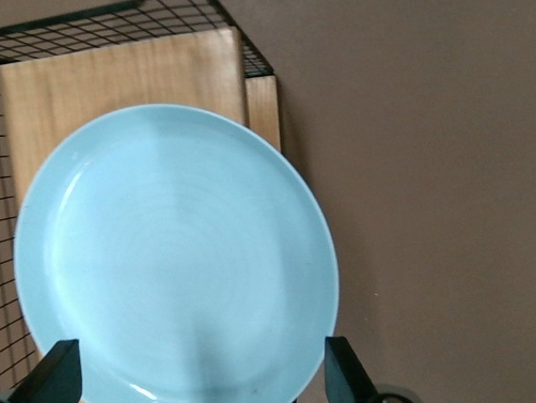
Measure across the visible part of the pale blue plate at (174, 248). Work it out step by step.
Physical span ≈ 17.5 cm
Edges: (63, 141), (290, 401)
Span in pixels = √((290 − 63)² + (401 − 141)²) = 345 px
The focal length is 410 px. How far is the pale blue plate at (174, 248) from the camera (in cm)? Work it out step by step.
Distance from the camera = focal length × physical span / span in pixels = 410 × 17.5 / 345 = 20.8 cm
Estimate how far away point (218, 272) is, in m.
0.222
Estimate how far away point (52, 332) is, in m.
0.241
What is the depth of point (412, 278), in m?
0.361
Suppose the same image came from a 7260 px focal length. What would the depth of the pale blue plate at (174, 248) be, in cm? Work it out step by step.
Distance from the camera = focal length × physical span / span in pixels = 7260 × 17.5 / 345 = 368.3 cm
